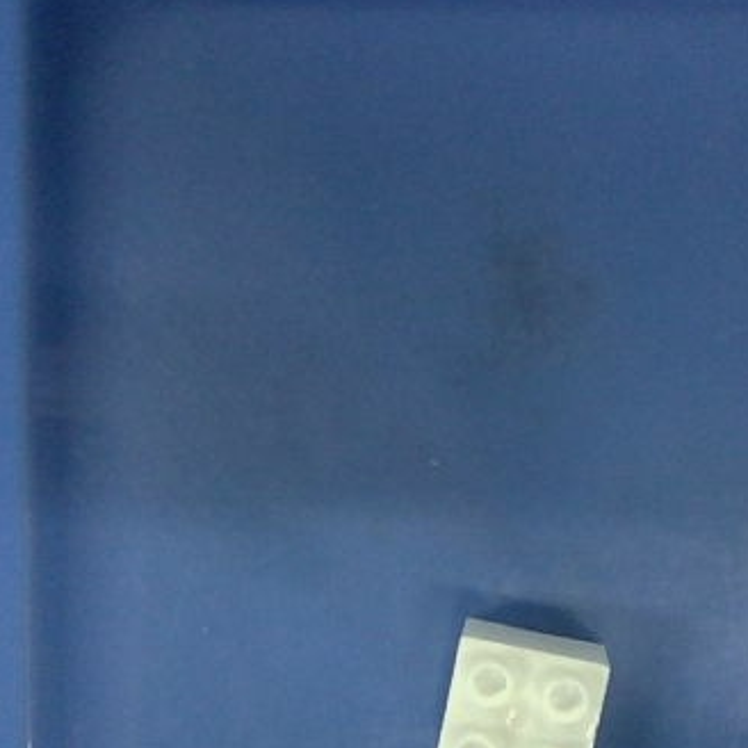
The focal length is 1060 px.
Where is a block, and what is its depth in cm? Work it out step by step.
Position in the image: (527, 692)
Edge pixels: (447, 697), (596, 728)
Span in the image = sqrt((596 - 447)**2 + (728 - 697)**2) = 152 px
Actual span ~ 3.3 cm
Depth = focal length * actual span / span in the image = 1060 * 3.3 / 152 = 23.0 cm
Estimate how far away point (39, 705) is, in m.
0.25
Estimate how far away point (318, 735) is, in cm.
24.9
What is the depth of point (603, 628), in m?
0.24
